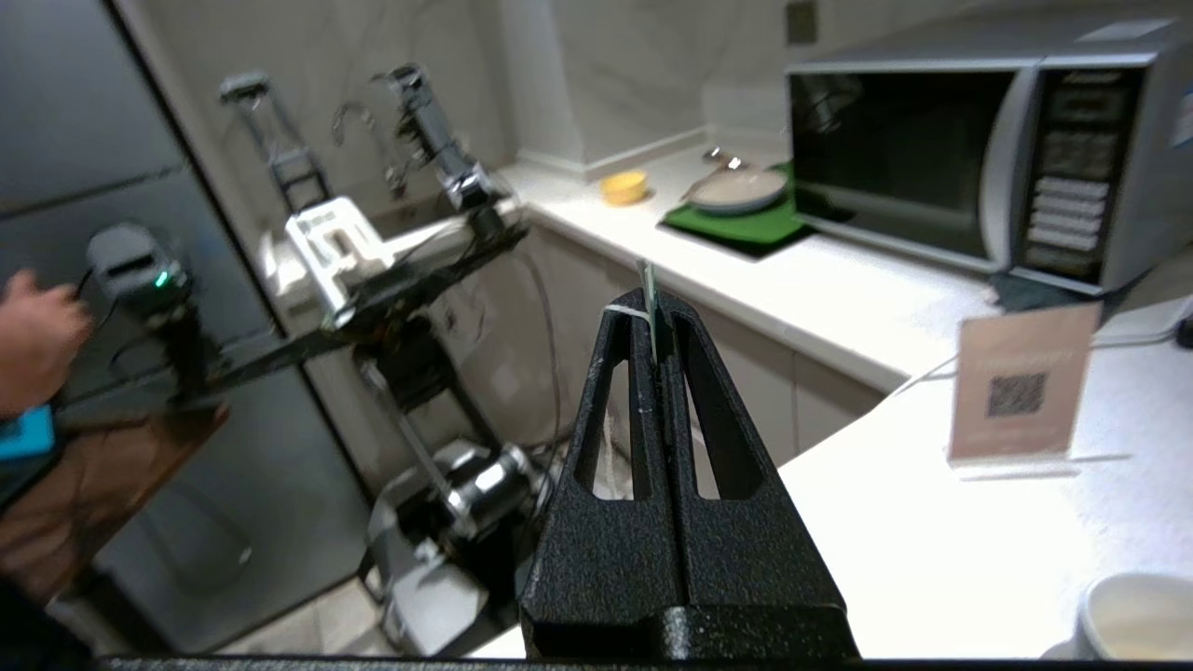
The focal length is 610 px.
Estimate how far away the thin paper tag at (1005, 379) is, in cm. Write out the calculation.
Physical size ≈ 9.9 cm
Opposite edges: (958, 375), (1082, 388)
Apparent size = √((1082 − 958)² + (388 − 375)²) = 125 px
Distance = focal length × physical size ÷ apparent size = 610 × 9.9 ÷ 125 = 48.3 cm
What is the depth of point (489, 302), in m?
1.657
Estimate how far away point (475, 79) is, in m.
1.849
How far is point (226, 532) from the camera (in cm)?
159.4
